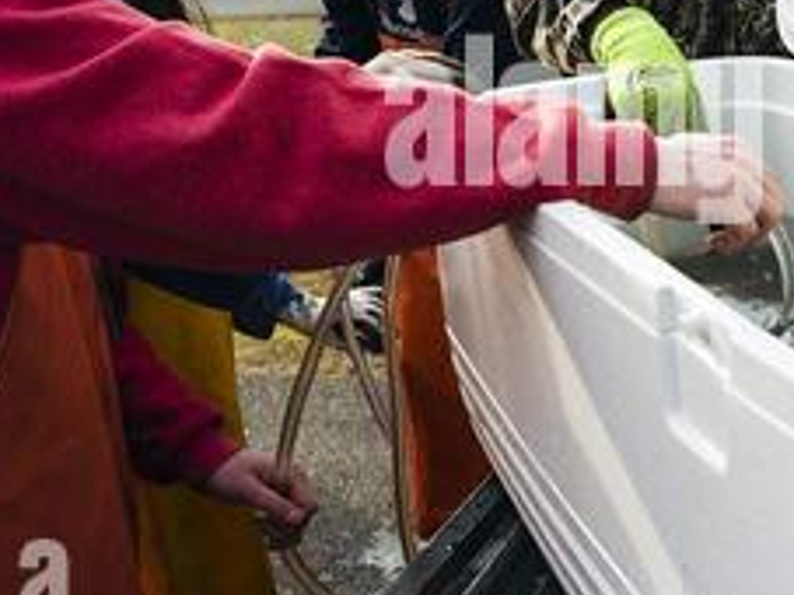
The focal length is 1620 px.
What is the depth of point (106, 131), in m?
1.331
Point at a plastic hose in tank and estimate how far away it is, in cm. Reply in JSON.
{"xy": [788, 281], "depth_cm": 201.4}
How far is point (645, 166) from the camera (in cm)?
152.0
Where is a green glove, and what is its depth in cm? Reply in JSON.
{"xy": [645, 75], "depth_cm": 192.1}
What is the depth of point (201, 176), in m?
1.338
